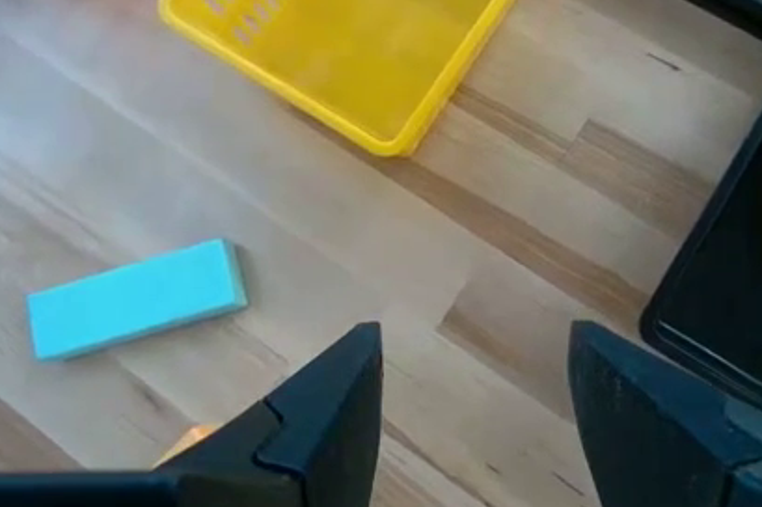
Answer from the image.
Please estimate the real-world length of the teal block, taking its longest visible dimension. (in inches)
3.7 in
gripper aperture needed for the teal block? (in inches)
1.2 in
